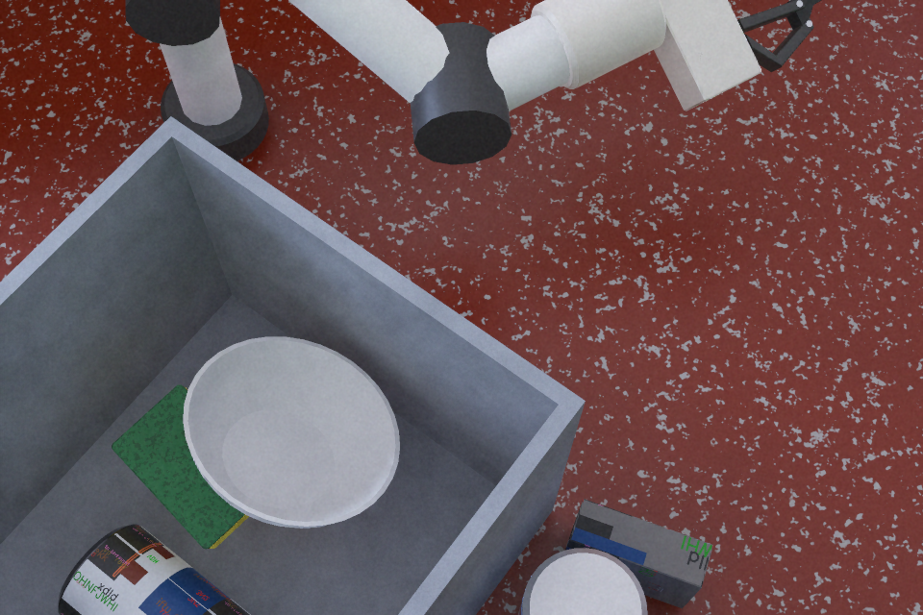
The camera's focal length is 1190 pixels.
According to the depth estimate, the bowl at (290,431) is 77 centimetres from the camera.
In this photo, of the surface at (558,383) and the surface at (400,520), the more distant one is the surface at (400,520).
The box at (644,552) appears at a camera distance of 75 centimetres.
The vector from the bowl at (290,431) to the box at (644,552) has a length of 24 centimetres.
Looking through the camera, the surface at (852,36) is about 101 centimetres away.
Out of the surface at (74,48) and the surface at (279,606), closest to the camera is the surface at (279,606).
